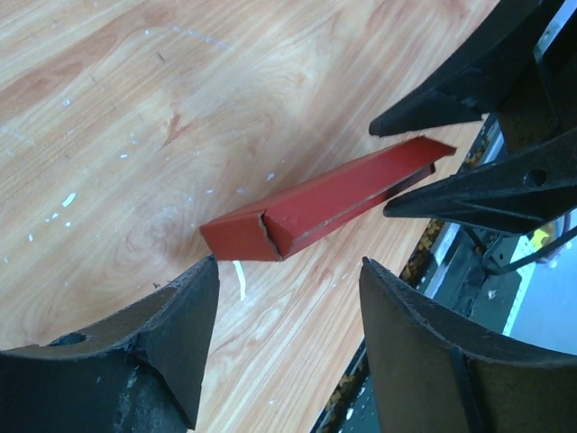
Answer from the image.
**Question:** Identify whichever of the surface at <256, 199> and the surface at <551, 378> lies farther from the camera.
**Answer:** the surface at <256, 199>

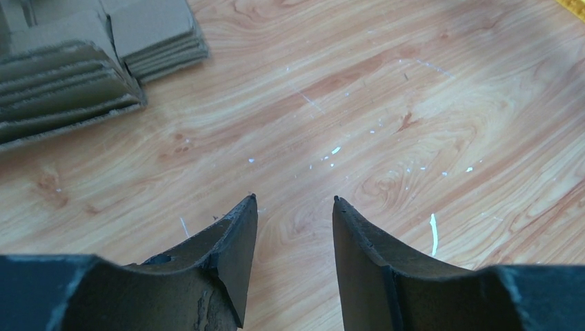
**Question:** Identify whichever of the surface at <430, 69> and the surface at <325, 232> lies farther from the camera.
**Answer:** the surface at <430, 69>

